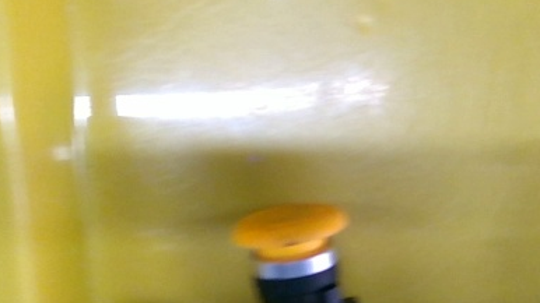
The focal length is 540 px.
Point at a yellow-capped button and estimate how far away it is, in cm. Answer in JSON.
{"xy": [280, 233], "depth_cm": 17.7}
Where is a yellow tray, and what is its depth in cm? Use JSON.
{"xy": [221, 21], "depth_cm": 19.7}
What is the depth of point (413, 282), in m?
0.205
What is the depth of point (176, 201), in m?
0.200
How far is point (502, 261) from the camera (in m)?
0.206
